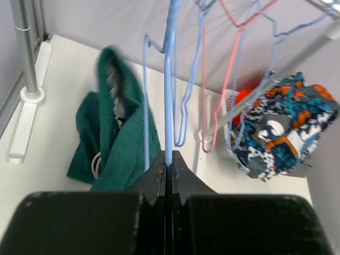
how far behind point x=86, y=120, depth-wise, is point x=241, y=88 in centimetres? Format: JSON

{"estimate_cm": 27.8}

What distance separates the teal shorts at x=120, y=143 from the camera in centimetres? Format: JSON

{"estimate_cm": 30.6}

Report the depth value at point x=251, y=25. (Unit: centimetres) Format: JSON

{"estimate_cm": 59.6}

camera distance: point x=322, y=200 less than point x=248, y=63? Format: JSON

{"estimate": false}

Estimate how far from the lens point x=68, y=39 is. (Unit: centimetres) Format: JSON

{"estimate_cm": 68.2}

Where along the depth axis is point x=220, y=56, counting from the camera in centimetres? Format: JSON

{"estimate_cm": 70.8}

